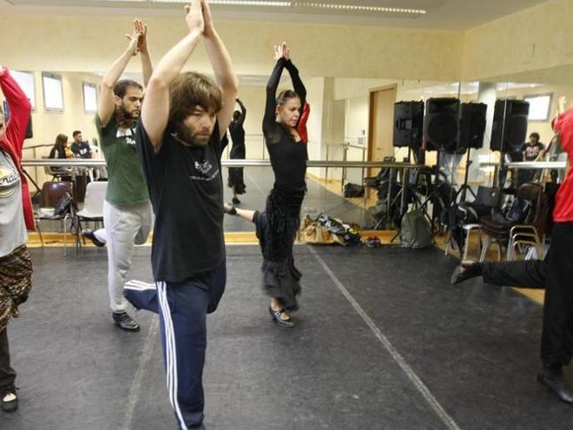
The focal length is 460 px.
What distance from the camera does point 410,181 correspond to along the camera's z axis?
6.06 m

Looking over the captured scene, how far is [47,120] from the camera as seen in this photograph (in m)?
6.88

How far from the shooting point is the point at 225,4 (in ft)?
16.0

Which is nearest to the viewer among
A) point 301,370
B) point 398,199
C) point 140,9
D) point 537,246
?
point 301,370

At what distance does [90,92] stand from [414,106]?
14.2ft

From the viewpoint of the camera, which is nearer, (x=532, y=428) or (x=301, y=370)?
(x=532, y=428)

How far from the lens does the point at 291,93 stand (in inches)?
112

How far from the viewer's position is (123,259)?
286 cm

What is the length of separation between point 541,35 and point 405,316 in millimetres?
3590

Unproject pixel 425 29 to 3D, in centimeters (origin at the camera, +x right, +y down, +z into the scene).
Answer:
(180, -242, 616)

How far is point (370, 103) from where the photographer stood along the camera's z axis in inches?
314

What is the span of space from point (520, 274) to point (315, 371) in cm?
127

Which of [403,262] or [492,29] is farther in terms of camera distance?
[492,29]

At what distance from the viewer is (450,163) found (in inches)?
235

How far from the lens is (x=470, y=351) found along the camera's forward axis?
9.74 feet

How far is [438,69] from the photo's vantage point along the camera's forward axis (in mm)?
6367

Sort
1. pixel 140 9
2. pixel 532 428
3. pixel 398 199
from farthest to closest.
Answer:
1. pixel 398 199
2. pixel 140 9
3. pixel 532 428

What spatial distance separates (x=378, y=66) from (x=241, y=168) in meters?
2.52

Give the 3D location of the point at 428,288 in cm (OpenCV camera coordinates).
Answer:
(121, 63, 407)

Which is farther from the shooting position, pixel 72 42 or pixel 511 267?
pixel 72 42

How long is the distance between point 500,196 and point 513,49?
185 centimetres

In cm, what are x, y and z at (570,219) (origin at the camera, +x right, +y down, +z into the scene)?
(137, 2, 235)

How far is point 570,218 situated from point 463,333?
1.19 metres
